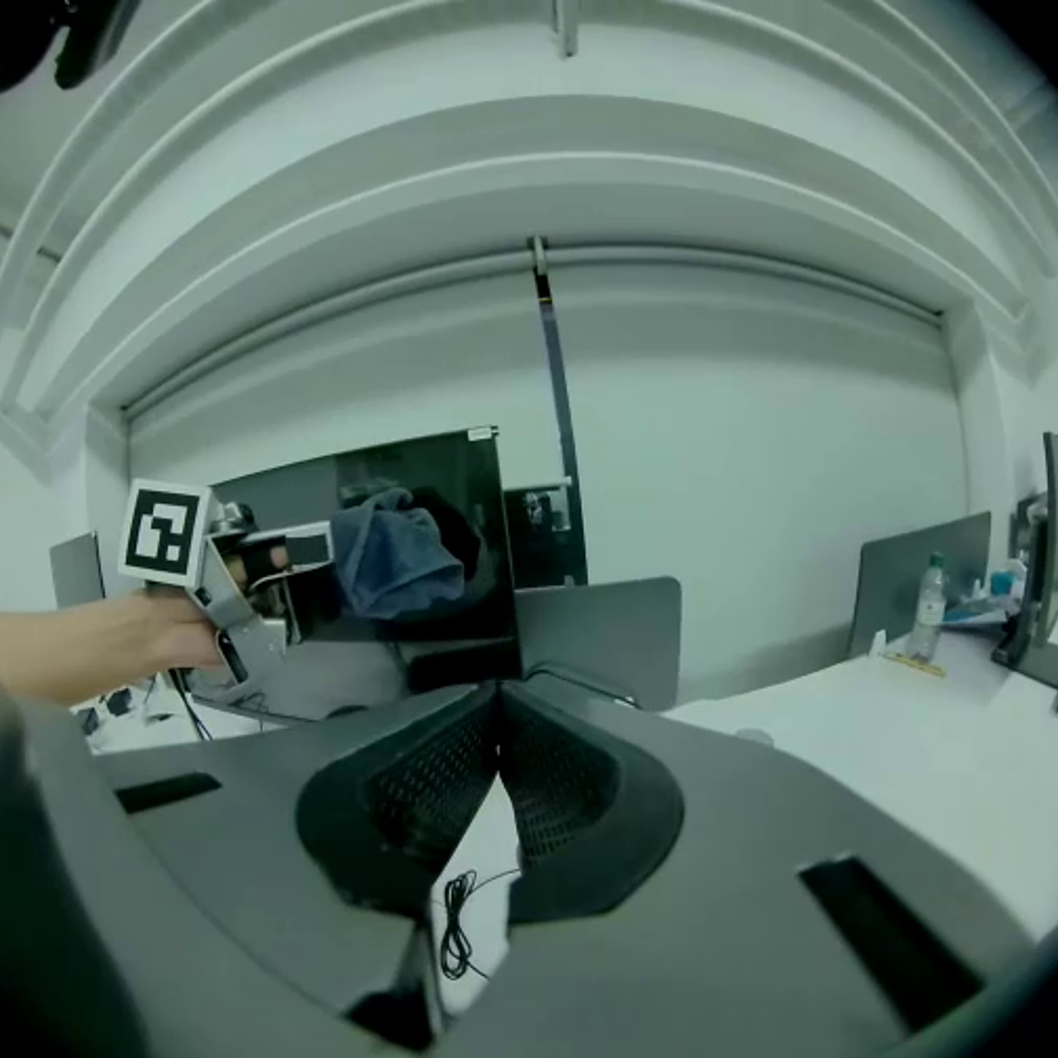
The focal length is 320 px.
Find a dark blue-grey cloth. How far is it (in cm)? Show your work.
Position in the image: (393, 565)
Opposite edges: (337, 570), (439, 538)
Size in the image = √((439 − 337)² + (570 − 538)²) = 107 px
Physical size ≈ 8.1 cm
Depth = focal length × physical size / size in the image = 320 × 8.1 / 107 = 24.2 cm
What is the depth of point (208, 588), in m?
0.159
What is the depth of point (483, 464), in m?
0.310
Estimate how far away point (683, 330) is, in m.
0.657
